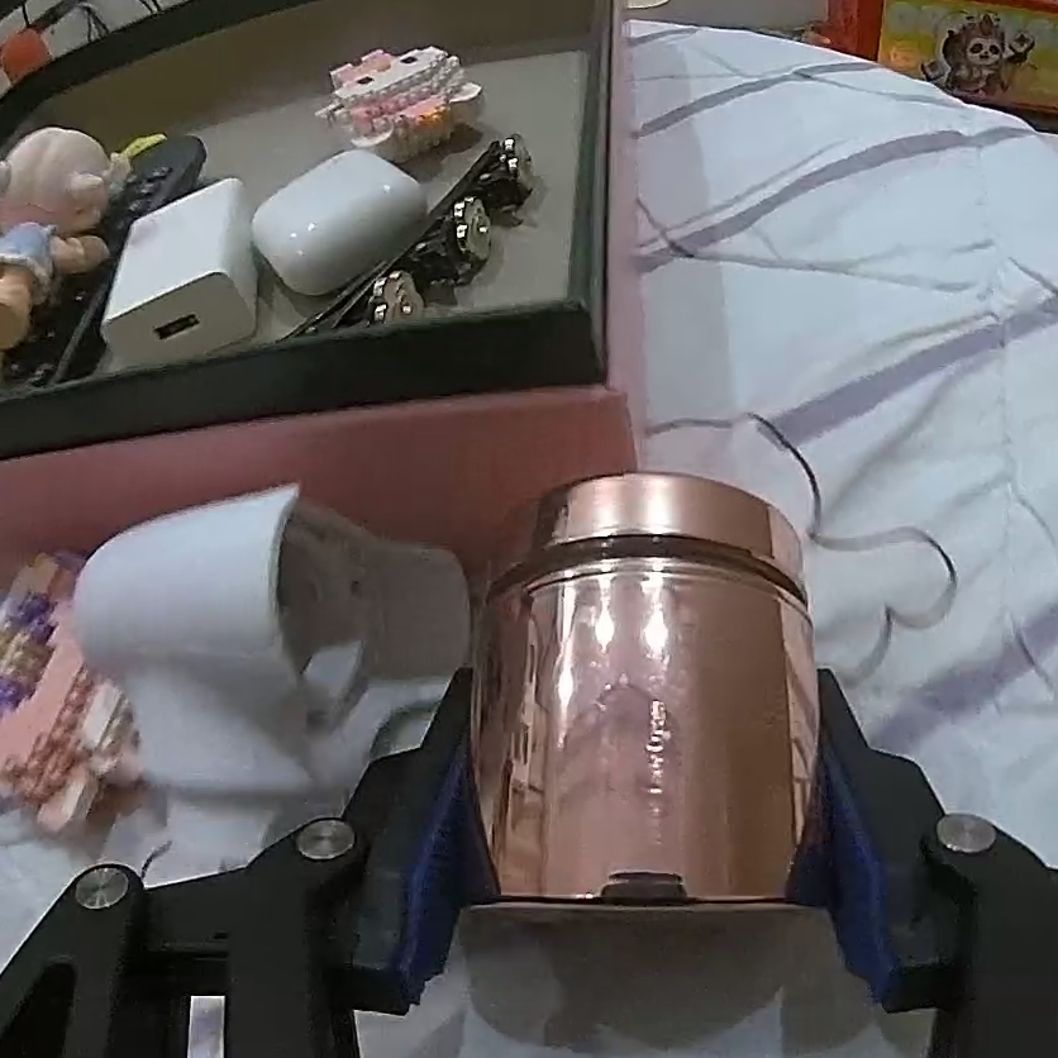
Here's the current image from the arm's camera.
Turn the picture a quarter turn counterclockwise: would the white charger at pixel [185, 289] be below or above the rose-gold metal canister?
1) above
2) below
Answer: 2)
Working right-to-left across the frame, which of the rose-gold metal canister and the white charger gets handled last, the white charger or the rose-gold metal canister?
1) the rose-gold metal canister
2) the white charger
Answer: 2)
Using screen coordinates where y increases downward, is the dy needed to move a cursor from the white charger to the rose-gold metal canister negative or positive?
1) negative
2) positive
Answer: 2)
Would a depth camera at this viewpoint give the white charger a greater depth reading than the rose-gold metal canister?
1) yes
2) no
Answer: 1)
